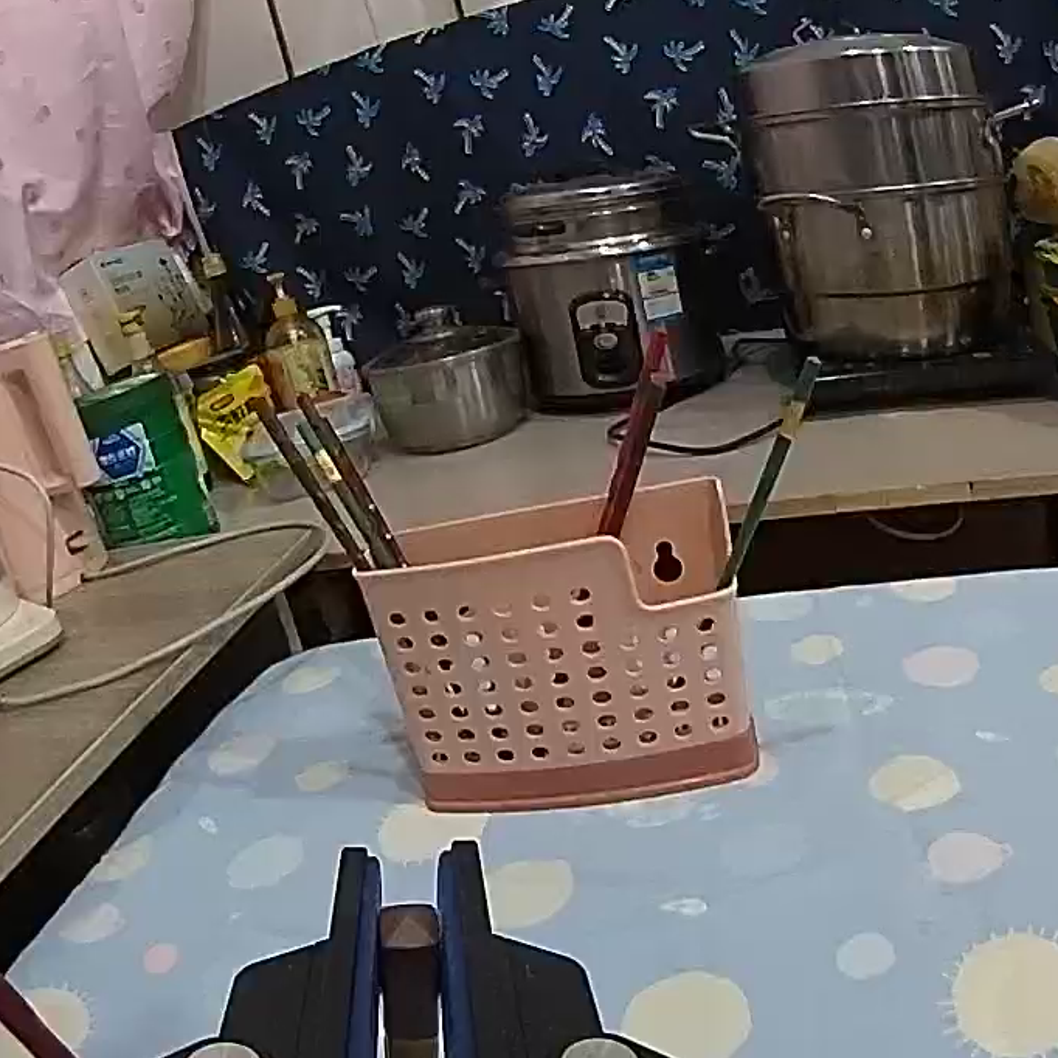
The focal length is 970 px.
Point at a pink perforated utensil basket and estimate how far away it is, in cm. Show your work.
Position in the image: (557, 660)
Opposite edges: (393, 684), (737, 626)
Apparent span = √((737 - 393)² + (684 - 626)²) = 349 px
Real span ≈ 18.0 cm
Distance from the camera = focal length · real span / apparent span = 970 · 18.0 / 349 = 50.0 cm
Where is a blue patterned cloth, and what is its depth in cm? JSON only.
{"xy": [359, 177], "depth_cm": 128.1}
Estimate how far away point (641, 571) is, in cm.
50.7
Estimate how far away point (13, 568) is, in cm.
83.6
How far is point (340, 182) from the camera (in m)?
1.29
